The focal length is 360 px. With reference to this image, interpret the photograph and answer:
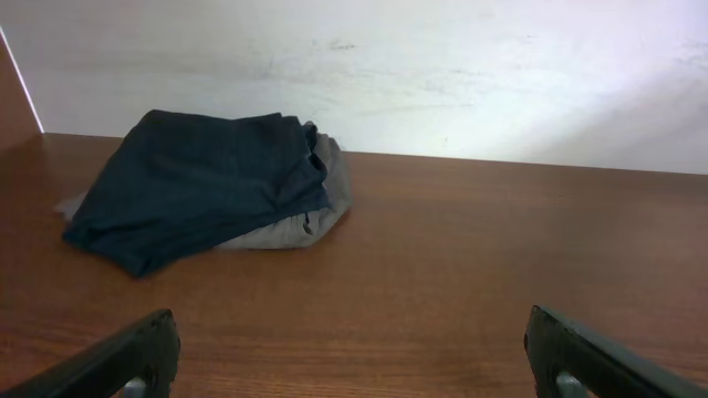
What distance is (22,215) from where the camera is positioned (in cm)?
41.2

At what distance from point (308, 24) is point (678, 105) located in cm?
59.7

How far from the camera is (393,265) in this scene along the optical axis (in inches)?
14.81

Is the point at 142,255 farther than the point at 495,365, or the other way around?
the point at 142,255

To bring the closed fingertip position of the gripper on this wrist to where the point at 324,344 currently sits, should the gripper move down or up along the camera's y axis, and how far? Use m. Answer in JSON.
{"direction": "down", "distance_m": 0.083}

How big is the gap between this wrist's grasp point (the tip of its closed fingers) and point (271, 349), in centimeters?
21.4

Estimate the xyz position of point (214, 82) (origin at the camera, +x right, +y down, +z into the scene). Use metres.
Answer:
(-0.223, -0.187, 0.567)

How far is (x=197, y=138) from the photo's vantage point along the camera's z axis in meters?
0.489

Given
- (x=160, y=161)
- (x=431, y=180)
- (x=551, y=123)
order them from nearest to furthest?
(x=160, y=161) < (x=431, y=180) < (x=551, y=123)

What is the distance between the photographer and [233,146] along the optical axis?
0.473 metres

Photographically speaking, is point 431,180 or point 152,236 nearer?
point 152,236

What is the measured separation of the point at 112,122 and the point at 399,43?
1.626 ft

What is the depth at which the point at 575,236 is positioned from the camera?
0.443m

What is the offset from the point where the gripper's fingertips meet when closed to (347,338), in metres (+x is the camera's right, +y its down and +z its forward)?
(-0.005, 0.081, 0.200)

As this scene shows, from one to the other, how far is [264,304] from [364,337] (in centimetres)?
9.4

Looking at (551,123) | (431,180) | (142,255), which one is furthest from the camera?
(551,123)

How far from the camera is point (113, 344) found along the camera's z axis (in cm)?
7.2

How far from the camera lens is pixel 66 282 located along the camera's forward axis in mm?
326

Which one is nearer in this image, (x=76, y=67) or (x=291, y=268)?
(x=291, y=268)

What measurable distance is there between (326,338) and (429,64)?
431mm

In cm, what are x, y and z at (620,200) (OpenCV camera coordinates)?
(39.5, 0.1, 52.9)

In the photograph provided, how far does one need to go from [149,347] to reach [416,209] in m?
0.414

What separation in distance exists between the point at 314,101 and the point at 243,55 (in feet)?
0.411

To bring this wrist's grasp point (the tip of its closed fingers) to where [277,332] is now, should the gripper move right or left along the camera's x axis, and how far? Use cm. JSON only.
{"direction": "left", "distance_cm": 6.3}

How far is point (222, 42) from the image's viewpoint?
0.537 meters

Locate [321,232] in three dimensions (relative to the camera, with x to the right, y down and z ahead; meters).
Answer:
(-0.037, 0.036, 0.396)

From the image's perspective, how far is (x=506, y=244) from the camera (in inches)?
16.48
